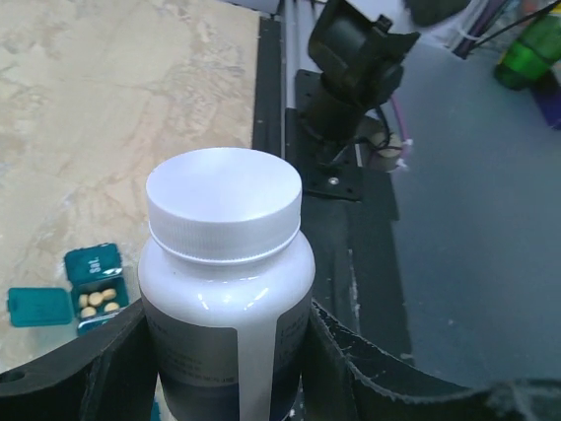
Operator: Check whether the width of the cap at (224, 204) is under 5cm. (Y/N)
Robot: Y
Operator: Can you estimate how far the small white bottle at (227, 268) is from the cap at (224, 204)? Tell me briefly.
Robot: ~1.5cm
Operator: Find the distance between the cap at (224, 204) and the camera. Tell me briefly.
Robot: 8.7cm.
